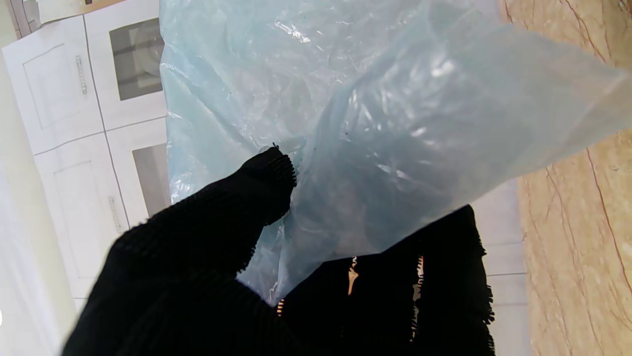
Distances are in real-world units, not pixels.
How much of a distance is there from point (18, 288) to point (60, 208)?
252mm

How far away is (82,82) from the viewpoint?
49.2 cm

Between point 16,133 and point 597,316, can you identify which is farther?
point 16,133

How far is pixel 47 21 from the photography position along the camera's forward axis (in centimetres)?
49.4

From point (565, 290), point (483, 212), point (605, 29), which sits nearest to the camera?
point (605, 29)

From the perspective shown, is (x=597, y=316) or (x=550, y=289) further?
(x=550, y=289)

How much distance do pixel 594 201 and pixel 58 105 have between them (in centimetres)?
81.1

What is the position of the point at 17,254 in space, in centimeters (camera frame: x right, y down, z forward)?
(-64.9, 14.9, 58.8)

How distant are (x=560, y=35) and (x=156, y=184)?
1.931 ft

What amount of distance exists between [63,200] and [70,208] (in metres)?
0.023

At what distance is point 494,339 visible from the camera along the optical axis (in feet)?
1.473

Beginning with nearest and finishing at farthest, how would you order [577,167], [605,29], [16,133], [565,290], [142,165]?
1. [605,29]
2. [577,167]
3. [565,290]
4. [142,165]
5. [16,133]

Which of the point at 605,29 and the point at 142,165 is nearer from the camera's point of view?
the point at 605,29

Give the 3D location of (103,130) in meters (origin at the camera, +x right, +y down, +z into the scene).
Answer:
(-0.377, -0.104, 0.492)

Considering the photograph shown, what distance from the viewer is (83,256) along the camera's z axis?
0.551m

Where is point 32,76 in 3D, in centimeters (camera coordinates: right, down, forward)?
(-54.0, -21.5, 51.6)

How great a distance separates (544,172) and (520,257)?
0.170 meters

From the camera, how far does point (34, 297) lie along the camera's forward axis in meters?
0.598

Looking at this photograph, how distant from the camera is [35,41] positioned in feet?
1.662

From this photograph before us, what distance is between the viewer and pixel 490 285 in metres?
0.440

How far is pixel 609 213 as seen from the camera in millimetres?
234

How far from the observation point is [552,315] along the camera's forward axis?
34.9cm

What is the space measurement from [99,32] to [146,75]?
12.5 cm
